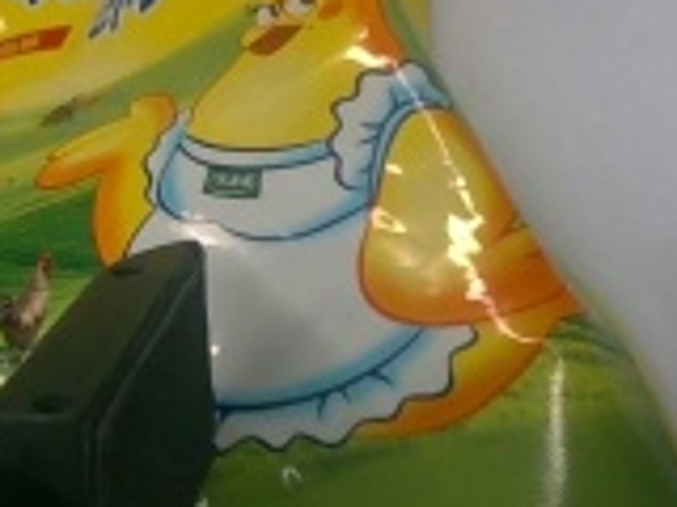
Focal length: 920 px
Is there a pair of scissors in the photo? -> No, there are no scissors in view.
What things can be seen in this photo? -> A shiny, colourful package with cartoon bird artwork, a dark gripper part at the lower left, and a plain pale grey surface.
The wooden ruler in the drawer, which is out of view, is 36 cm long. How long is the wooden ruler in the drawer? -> 36 cm
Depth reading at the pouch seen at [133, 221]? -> Roughly 11.8 cm
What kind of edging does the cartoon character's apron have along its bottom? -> A wavy, ruffled frill
